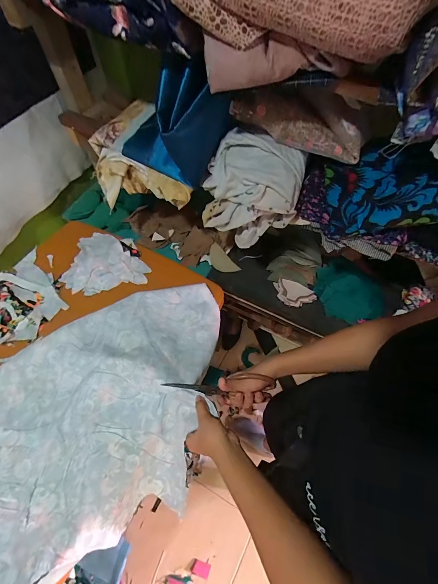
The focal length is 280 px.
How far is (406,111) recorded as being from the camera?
346 millimetres

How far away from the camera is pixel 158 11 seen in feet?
1.385

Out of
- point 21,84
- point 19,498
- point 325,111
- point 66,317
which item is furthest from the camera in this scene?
point 21,84

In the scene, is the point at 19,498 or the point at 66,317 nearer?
the point at 19,498

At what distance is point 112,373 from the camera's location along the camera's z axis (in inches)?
20.55

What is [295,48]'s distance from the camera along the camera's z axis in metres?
0.381

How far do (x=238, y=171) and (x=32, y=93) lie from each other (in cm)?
61.5

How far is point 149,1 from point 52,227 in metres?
0.756

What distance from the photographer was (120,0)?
410mm

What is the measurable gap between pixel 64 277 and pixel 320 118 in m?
0.636

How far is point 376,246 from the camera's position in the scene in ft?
1.722

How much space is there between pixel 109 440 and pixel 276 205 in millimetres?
513

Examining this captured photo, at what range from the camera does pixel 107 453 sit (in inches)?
18.39

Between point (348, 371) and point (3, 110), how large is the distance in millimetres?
954

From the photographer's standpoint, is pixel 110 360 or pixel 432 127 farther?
pixel 110 360

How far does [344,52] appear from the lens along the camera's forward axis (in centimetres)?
35.5

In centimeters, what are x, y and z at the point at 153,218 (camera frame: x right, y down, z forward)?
(-19.7, -22.2, 85.7)

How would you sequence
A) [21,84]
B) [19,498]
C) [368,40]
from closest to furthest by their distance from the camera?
[368,40] → [19,498] → [21,84]

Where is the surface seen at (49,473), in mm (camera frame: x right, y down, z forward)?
(-282, 302, 461)

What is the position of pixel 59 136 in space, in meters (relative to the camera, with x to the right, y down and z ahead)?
(-0.472, -0.458, 0.849)

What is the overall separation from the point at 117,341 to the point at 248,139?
1.513 feet

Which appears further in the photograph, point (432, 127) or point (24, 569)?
point (24, 569)

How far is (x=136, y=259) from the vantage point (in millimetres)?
698
